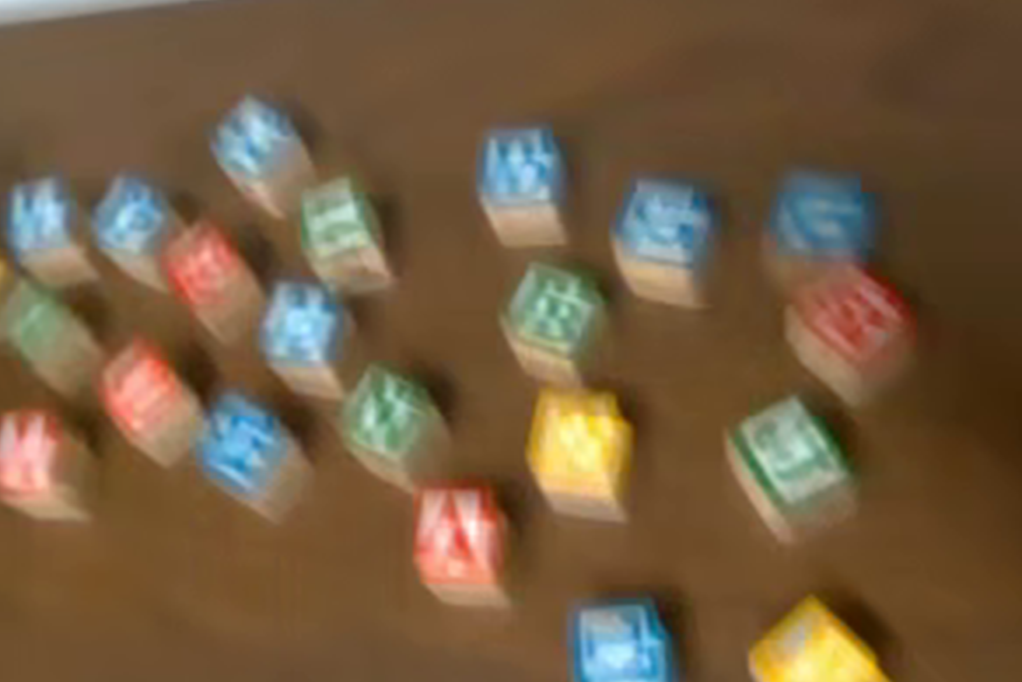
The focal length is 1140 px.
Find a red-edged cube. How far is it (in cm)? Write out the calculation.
Location: (463, 522)
Endpoints: (462, 487), (462, 603)
Size in pixels = 603 − 487 = 116 px
Physical size ≈ 4.6 cm
Depth = focal length × physical size ÷ size in pixels = 1140 × 4.6 ÷ 116 = 45.2 cm
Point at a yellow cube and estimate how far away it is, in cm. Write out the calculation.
Location: (579, 431)
Endpoints: (570, 513), (589, 392)
Size in pixels = √((589 − 570)² + (513 − 392)²) = 122 px
Physical size ≈ 4.7 cm
Depth = focal length × physical size ÷ size in pixels = 1140 × 4.7 ÷ 122 = 43.9 cm
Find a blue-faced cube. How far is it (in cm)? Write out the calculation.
Location: (617, 638)
Endpoints: (576, 670), (674, 662)
Size in pixels = √((674 − 576)² + (670 − 662)²) = 98 px
Physical size ≈ 3.3 cm
Depth = focal length × physical size ÷ size in pixels = 1140 × 3.3 ÷ 98 = 38.4 cm
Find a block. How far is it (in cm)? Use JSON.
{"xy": [813, 666], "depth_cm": 37.2}
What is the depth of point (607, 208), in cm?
49.3
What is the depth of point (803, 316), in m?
0.419
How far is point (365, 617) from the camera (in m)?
0.457
